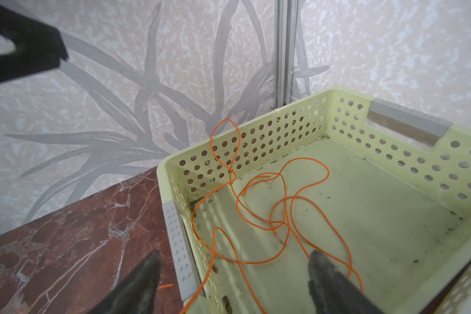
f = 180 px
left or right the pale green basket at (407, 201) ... right
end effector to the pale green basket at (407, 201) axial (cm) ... 10.6
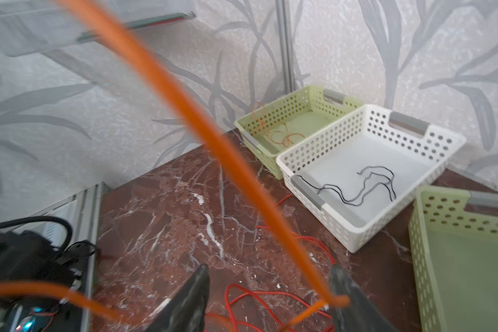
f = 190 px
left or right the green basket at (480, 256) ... right
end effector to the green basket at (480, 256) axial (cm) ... 13.2
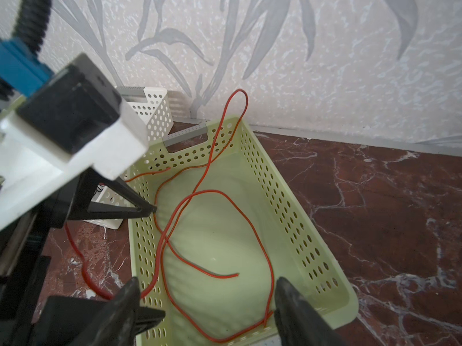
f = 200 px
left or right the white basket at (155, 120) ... left
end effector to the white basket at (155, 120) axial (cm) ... 34.5
